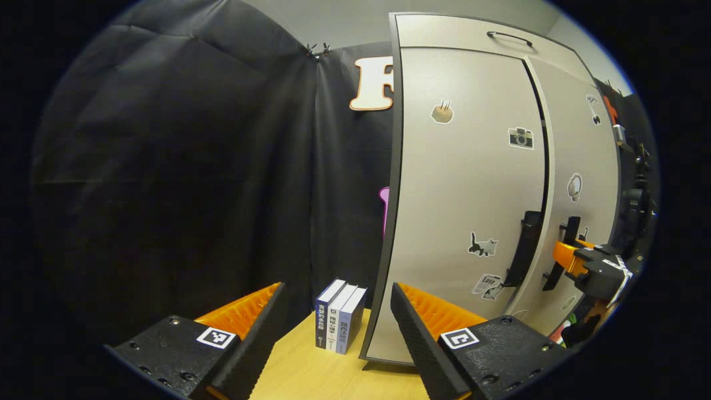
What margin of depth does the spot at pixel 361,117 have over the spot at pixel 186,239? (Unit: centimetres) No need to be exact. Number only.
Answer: 41
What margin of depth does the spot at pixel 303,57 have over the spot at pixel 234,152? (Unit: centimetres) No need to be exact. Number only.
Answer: 23
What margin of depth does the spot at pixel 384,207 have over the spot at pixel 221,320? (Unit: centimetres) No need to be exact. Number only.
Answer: 69
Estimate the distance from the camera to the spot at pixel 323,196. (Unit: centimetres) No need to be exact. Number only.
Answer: 84
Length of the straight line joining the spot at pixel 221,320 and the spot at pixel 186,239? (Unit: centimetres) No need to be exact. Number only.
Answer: 41
